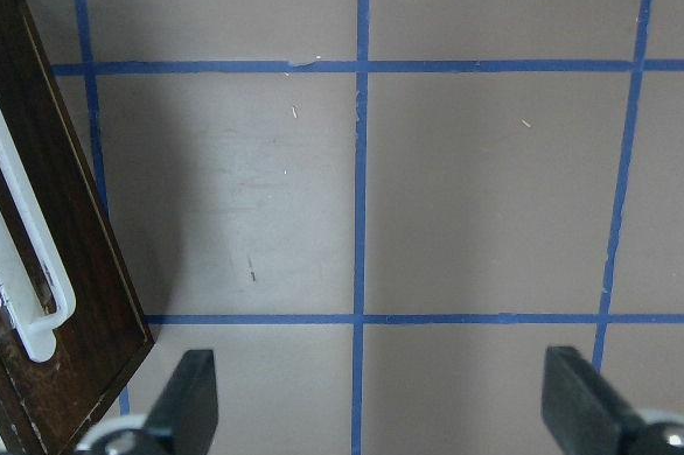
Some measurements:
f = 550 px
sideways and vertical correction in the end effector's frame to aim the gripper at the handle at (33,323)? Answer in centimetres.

left by 21.3 centimetres, down by 6.2 centimetres

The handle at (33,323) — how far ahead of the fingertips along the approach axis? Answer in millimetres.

179 millimetres

